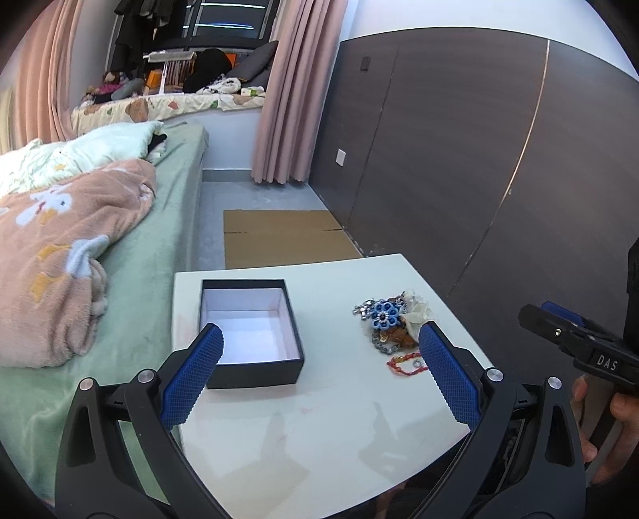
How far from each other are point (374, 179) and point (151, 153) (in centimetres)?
98.5

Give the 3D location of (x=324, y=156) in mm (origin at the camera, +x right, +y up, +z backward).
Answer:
(32, 691, -1612)

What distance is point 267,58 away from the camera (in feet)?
4.521

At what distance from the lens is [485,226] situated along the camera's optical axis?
24.85 inches

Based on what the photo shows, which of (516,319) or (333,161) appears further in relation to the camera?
(333,161)

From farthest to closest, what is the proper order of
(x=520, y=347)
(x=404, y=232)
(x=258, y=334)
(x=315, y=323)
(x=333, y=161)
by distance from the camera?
1. (x=333, y=161)
2. (x=404, y=232)
3. (x=520, y=347)
4. (x=315, y=323)
5. (x=258, y=334)

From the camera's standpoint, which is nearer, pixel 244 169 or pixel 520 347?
pixel 520 347

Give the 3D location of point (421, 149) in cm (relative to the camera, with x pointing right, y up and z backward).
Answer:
(39.9, 42.2, -84.5)

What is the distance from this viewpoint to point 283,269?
1.320 ft

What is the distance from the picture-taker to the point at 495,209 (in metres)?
0.594

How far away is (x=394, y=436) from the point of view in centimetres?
21.4

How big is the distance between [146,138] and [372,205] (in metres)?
1.027

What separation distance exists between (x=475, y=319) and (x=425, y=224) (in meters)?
0.397

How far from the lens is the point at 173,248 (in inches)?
15.85

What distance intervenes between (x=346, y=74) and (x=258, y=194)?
1004mm

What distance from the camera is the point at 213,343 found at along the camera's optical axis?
0.094 meters

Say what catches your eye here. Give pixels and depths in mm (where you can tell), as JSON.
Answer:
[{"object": "green-sheeted bed", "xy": [159, 255], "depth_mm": 365}, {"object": "square black box", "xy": [250, 331], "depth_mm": 293}, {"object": "peach blanket", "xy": [60, 247]}]

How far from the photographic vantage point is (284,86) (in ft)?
4.146
